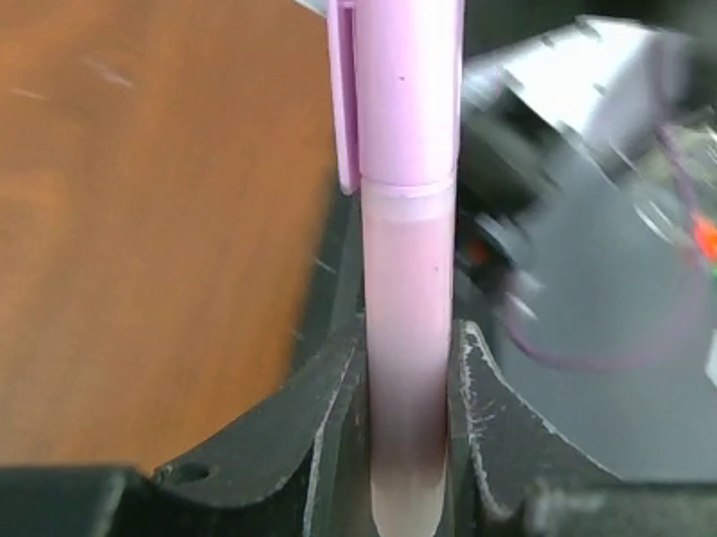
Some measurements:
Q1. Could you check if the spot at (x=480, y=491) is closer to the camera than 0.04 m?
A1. no

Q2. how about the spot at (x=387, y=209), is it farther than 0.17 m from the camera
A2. no

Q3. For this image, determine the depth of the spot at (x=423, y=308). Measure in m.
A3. 0.115 m

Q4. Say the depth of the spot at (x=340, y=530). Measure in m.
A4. 0.087 m

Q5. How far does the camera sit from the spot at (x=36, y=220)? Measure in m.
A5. 0.413 m

